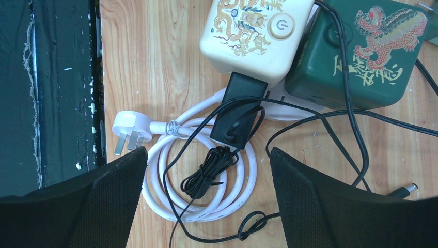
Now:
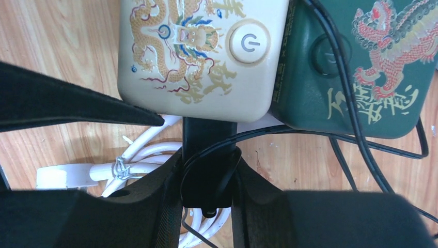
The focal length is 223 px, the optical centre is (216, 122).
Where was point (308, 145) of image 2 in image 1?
[352, 152]
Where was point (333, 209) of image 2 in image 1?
on the gripper
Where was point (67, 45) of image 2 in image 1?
[173, 55]
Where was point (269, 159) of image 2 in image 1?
[315, 160]
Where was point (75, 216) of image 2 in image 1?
on the gripper
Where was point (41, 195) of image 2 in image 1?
on the gripper
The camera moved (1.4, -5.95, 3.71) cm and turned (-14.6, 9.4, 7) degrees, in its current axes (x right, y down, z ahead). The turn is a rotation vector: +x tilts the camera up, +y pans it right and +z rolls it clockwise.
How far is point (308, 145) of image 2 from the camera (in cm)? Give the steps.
Match in image 1: (352, 152)
Lens distortion: small
Without the rotation = (352, 152) rotated by (14.6, -9.4, -7) degrees = (306, 81)
Parallax in y = 81 - 145 = -64 px
Pixels from centre = 81 - 122 = -41 px
Depth = (focal length * move down - pixels from centre * move ahead) / parallax = (223 * (-5.95) - (-41) * 3.71) / (-64) = (-1326.85 - (-152.11)) / (-64) = -1174.74 / (-64) = 18.4 cm
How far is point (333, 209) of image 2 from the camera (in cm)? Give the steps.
Match in image 1: it moves with the camera, so can't triangulate
Depth by eye ~ 3.2 cm
